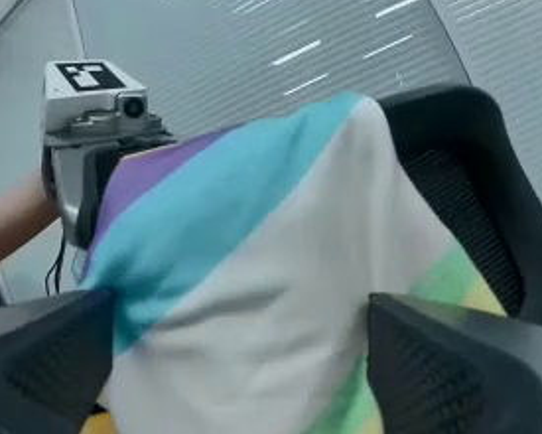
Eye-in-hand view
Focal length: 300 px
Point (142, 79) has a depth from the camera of 32.0 inches.
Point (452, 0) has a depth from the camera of 22.2 inches.
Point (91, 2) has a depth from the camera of 31.0 inches.
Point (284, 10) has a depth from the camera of 26.2 inches.
